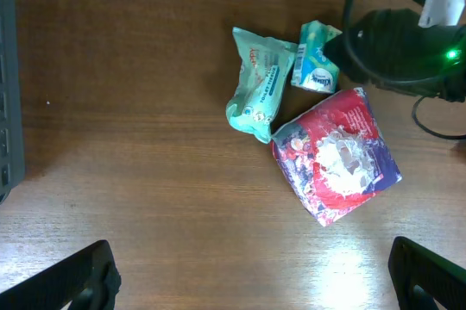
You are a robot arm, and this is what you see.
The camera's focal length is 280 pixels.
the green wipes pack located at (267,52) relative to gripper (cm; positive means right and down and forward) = [+1.5, -3.8, +26.2]
